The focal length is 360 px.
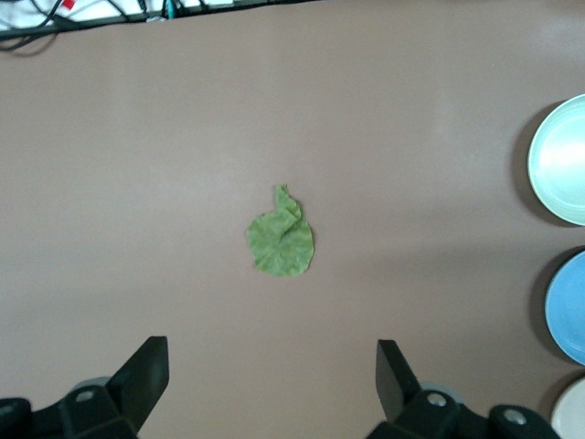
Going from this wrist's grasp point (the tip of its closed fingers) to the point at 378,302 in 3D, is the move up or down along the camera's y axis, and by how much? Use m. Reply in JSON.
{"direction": "down", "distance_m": 0.067}

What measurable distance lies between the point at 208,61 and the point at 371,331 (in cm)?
51.3

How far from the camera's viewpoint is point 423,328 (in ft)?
1.897

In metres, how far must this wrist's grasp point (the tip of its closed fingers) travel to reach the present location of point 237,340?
0.462

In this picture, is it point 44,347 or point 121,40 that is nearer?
point 121,40

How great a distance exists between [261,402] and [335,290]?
23.2cm

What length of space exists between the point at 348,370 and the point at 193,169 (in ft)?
1.384

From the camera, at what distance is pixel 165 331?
0.603 m

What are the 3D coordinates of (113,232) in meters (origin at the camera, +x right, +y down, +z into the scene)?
(-0.307, 0.016, 0.596)

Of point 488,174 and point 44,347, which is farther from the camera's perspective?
point 44,347

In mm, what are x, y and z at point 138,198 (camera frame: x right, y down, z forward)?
(-262, -41, 589)

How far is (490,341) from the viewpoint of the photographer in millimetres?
574

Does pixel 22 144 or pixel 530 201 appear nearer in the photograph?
pixel 530 201

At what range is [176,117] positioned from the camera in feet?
1.892

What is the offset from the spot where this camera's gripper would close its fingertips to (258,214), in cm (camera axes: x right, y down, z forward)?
(-5.0, -7.7, 41.6)

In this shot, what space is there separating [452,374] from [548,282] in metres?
0.215

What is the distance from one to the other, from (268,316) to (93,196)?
1.172 ft

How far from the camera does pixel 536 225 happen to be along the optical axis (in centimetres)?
55.8

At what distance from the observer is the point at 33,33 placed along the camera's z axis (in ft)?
1.897

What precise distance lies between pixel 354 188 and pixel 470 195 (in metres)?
0.184

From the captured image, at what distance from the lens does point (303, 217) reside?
57.6cm

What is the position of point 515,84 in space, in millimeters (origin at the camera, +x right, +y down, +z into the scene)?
(341, -216, 545)

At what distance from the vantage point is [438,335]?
0.578m

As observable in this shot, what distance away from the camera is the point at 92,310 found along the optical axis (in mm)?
607

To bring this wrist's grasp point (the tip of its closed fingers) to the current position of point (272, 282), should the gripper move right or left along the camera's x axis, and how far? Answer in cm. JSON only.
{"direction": "left", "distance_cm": 2.7}
